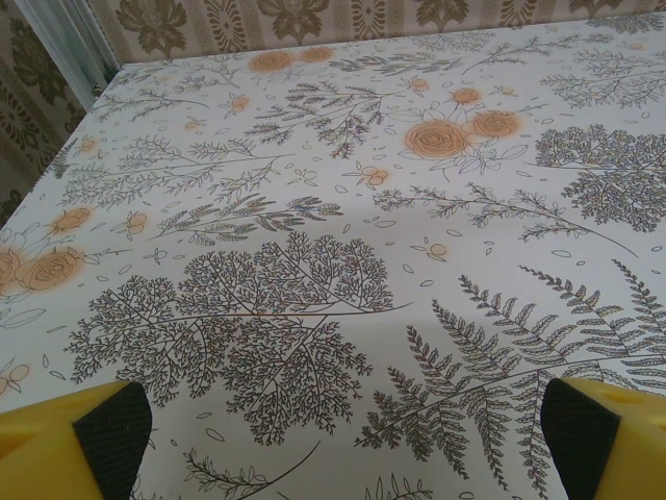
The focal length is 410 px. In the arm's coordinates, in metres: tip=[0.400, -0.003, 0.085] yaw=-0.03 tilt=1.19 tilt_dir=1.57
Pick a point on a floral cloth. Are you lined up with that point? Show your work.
Floral cloth: at (343, 252)
Spot straight below the gripper: (362, 475)
Error right in the picture ≈ -0.004 m
Error up in the picture ≈ 0.104 m
Picture right, in the arm's axes = (cos(yaw), sin(yaw)) = (cos(-0.03), sin(-0.03)) = (1.000, -0.030)
Picture up, in the arm's axes = (-sin(yaw), cos(yaw)) = (0.030, 1.000)
Move = error right * picture right + error up * picture up = -0.004 * (1.000, -0.030) + 0.104 * (0.030, 1.000) = (-0.001, 0.104) m
Target = tip + move = (0.400, -0.003) + (-0.001, 0.104) = (0.399, 0.101) m
Length of the move = sqrt((-0.001)^2 + 0.104^2) = 0.104 m
Lined up (within 0.02 m)? 0.104 >= 0.02, so no
